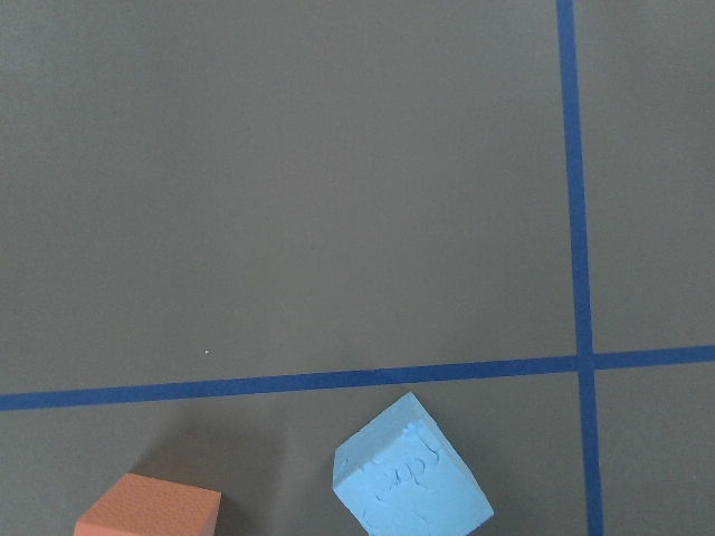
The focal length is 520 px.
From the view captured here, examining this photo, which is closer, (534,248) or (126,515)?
(126,515)

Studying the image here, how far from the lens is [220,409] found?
1.046 feet

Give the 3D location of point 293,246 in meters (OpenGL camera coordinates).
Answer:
(-0.039, 0.015, -0.316)

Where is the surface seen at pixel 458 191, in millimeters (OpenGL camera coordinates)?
(61, 48, -315)

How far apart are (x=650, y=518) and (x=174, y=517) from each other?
0.945 ft

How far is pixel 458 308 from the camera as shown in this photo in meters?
0.318

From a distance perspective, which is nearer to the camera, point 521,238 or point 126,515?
point 126,515

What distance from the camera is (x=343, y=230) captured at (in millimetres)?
316

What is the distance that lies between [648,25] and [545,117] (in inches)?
3.31

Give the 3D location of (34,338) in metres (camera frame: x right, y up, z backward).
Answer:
(-0.198, -0.042, -0.316)

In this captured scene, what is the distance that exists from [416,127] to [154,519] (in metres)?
0.266

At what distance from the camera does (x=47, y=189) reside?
1.026 feet

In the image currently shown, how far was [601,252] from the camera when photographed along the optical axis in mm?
318

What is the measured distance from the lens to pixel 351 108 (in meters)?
0.313

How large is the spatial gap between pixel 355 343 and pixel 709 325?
0.220 metres

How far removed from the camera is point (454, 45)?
12.29 inches

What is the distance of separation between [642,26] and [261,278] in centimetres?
27.8

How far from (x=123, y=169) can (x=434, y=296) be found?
20.3cm

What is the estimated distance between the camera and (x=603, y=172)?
1.036 ft

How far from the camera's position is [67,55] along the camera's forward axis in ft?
1.018
